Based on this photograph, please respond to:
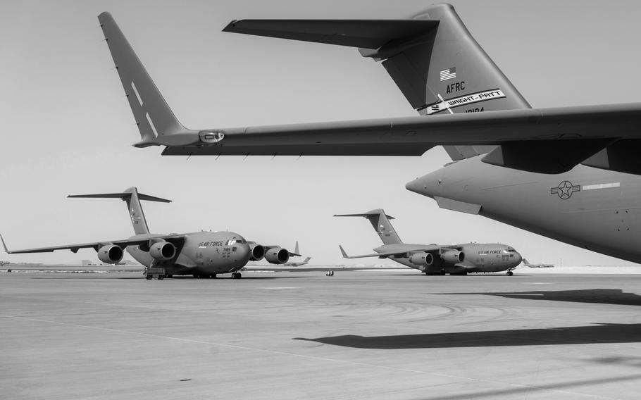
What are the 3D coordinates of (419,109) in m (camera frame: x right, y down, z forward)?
(2.27, -2.07, 14.60)

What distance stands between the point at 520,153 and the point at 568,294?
426 inches

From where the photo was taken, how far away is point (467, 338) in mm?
8641

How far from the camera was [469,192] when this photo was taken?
561 inches

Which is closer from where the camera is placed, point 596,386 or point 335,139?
point 596,386

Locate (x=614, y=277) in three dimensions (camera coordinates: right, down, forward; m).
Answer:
(20.61, 5.41, 44.66)

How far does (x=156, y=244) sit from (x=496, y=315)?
2863cm

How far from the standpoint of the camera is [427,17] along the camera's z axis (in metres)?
14.4

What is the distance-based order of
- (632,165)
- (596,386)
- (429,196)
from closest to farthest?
(596,386)
(632,165)
(429,196)

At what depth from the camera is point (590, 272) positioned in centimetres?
7238

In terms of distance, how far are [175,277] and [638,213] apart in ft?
115

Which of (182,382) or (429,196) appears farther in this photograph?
(429,196)

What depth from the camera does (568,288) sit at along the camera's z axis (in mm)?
23125

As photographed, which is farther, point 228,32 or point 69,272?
point 69,272

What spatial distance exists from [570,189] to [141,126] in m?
8.65

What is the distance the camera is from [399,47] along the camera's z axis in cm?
1435

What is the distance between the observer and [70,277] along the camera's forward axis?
44.9 metres

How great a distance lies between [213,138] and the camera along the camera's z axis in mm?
7473

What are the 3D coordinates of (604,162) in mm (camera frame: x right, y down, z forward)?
(4545, -603, 10188)

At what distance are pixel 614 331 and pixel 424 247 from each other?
3852 cm

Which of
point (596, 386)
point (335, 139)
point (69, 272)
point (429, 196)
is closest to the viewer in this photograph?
point (596, 386)

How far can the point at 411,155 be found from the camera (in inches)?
393

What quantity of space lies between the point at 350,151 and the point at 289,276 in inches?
1444
